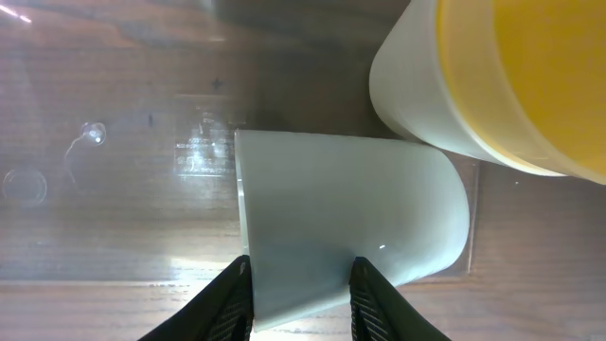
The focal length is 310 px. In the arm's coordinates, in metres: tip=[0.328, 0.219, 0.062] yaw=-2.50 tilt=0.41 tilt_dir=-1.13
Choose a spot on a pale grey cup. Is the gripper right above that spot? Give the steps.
Pale grey cup: pixel (350, 218)
Spot straight below the gripper: (299, 282)
Offset right in the picture ≈ 0.017 m
Offset up in the picture ≈ 0.018 m
Picture right, in the arm's axes = (cos(yaw), sin(yaw)) = (cos(-2.50), sin(-2.50)) = (-0.801, -0.598)
Picture up, in the arm's axes = (-sin(yaw), cos(yaw)) = (0.598, -0.801)
Move = offset right × picture right + offset up × picture up = 0.017 × (-0.801, -0.598) + 0.018 × (0.598, -0.801) = (-0.003, -0.025) m
Target = tip + move = (0.328, 0.219) + (-0.003, -0.025) = (0.325, 0.194) m
Length of the move = √((-0.003)² + (-0.025)²) = 0.025 m
Lined up (within 0.02 m)? 0.025 ≥ 0.02, so no
